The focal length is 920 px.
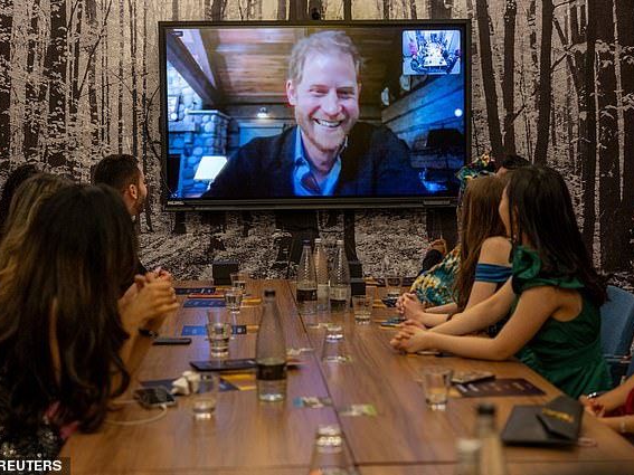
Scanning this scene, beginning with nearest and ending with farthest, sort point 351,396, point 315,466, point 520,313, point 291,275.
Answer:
point 315,466 < point 351,396 < point 520,313 < point 291,275

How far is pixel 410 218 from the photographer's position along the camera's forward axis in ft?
20.2

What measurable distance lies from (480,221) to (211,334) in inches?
45.1

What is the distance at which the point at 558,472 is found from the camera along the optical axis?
1.70m

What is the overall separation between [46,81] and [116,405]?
13.8 feet

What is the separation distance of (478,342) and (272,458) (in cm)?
111

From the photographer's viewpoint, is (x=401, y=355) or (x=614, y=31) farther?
(x=614, y=31)

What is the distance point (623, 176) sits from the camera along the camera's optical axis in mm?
6181

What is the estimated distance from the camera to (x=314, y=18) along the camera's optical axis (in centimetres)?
602

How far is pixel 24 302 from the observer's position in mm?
2047

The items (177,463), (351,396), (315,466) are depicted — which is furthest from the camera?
(351,396)

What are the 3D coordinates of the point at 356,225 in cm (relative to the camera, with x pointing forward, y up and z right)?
(614, 8, 26)

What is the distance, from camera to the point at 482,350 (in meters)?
2.71

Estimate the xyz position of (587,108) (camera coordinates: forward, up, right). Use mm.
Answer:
(6150, 861, 1811)

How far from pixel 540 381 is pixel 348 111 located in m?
3.75

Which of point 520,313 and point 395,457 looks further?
point 520,313

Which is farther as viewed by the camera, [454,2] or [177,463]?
[454,2]

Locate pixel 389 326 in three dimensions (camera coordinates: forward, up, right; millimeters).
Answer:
(3349, -327, 265)

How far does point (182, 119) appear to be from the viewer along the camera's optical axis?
5.87 meters

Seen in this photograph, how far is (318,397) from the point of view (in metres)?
2.23

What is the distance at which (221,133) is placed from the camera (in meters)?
5.89

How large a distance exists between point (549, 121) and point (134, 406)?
15.1ft

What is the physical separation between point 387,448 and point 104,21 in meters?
4.74
